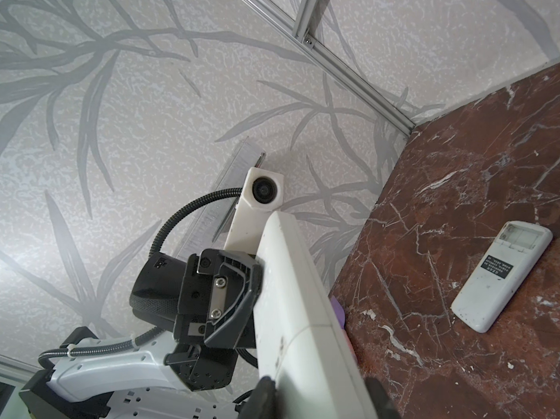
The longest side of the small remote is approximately 13 centimeters.
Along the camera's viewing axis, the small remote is 31 centimeters out.
